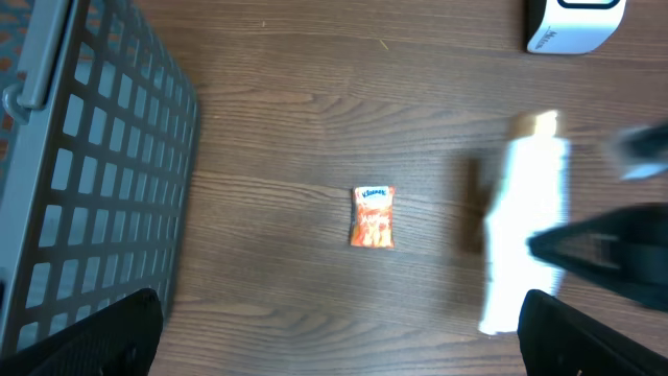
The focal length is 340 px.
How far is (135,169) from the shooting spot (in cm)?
30.5

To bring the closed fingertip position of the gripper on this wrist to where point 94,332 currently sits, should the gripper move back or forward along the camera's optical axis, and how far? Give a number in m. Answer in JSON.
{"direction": "back", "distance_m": 0.026}

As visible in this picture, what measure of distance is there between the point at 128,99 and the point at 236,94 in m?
0.198

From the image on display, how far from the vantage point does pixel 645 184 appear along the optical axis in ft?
1.395

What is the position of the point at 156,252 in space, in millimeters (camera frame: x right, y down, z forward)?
(-195, 68, 366)

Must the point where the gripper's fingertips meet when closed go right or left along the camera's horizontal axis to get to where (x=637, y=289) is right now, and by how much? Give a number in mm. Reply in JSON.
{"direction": "right", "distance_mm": 205}

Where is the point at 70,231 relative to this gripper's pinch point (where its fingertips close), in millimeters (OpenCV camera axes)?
(-179, -5, 132)

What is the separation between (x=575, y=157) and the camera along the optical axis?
0.433 metres

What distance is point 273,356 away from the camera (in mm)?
420

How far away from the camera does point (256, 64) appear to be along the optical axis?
0.470 meters

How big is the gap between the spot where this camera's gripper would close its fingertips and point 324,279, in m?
0.343

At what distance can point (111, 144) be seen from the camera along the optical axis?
0.265m

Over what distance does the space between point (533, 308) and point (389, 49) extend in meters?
0.442

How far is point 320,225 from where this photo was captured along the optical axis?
1.434 feet

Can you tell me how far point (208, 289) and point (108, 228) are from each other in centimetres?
18.9

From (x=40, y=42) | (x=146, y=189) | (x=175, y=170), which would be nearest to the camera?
(x=40, y=42)

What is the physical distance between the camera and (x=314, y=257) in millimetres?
432

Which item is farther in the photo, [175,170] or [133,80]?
[175,170]

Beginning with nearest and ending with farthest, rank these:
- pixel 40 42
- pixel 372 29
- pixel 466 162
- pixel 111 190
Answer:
pixel 40 42
pixel 111 190
pixel 466 162
pixel 372 29

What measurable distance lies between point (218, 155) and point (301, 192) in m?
0.124

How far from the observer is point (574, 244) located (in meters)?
0.246

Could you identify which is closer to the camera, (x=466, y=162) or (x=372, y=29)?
(x=466, y=162)

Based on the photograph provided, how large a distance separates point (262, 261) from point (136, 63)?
0.261 metres

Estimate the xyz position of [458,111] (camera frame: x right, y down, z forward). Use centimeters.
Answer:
(16.4, -10.3, 44.8)

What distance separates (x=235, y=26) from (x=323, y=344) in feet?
1.462

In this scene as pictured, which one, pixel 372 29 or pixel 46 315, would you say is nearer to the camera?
pixel 46 315

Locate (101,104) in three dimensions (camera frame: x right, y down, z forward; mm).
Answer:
(-170, -61, 244)
